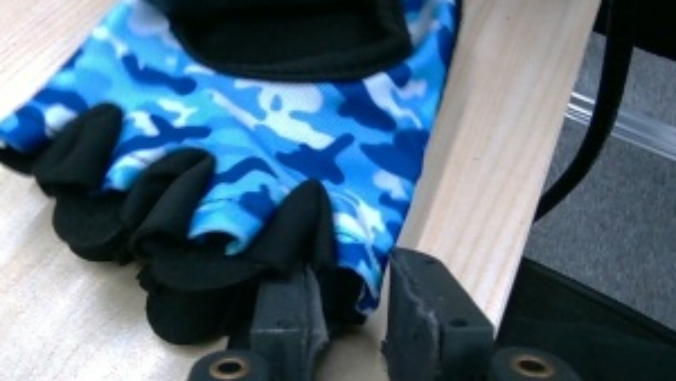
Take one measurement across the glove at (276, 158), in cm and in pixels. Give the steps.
Physical span ≈ 8.4 cm
Opposite edges: (39, 181), (425, 144)
Apparent span = √((425 - 39)² + (181 - 144)²) = 388 px
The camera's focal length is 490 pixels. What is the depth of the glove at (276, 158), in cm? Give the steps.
Distance from the camera = focal length · physical span / apparent span = 490 · 8.4 / 388 = 10.6 cm
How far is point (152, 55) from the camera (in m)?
0.11
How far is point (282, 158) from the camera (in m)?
0.10
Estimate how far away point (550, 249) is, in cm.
86.1
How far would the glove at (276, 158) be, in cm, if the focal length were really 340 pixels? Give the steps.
Distance from the camera = focal length · physical span / apparent span = 340 · 8.4 / 388 = 7.4 cm
